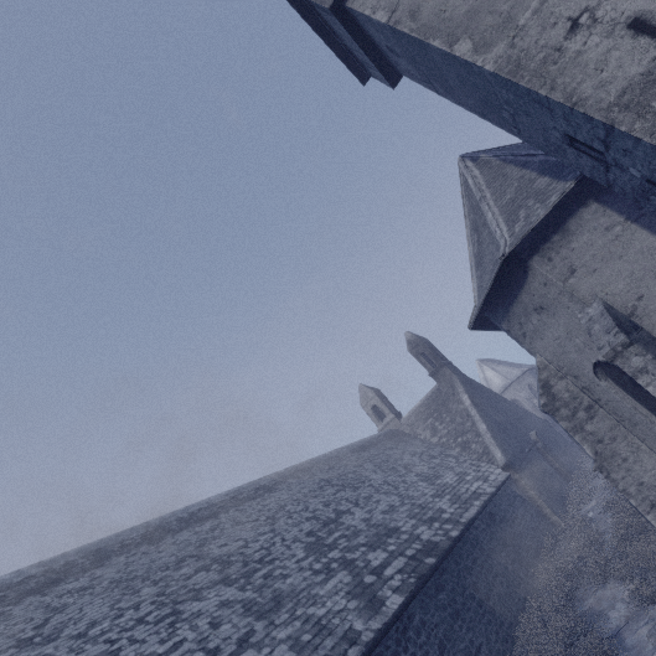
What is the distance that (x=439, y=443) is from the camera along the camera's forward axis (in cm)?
2505

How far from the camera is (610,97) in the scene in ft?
21.3

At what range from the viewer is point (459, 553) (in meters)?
12.9

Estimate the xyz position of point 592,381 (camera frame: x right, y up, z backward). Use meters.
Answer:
(7.28, -1.42, -11.64)

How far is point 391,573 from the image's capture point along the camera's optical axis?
11000mm

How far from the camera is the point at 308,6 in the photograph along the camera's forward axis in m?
10.7

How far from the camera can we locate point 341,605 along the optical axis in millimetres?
9632

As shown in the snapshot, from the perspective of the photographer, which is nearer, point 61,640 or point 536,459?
point 61,640

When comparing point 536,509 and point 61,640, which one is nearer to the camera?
point 61,640

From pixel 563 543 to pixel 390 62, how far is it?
1884 cm

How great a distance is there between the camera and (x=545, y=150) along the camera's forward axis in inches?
387

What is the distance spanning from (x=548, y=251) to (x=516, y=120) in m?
3.42

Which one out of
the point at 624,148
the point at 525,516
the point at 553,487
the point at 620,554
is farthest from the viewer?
the point at 553,487

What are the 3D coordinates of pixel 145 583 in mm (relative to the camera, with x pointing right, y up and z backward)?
(-4871, -6727, -10726)

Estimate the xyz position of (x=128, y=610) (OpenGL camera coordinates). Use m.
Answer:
(-4.73, -6.61, -9.54)

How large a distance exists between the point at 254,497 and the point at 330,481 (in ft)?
11.7

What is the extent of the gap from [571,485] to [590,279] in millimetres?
18305

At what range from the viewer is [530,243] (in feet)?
35.7

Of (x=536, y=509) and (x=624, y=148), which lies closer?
(x=624, y=148)

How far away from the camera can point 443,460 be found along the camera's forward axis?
2163 cm

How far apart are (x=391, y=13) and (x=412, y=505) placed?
15.6 meters

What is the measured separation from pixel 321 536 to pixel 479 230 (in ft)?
36.4

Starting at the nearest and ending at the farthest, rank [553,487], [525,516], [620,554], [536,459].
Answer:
[620,554] < [525,516] < [553,487] < [536,459]
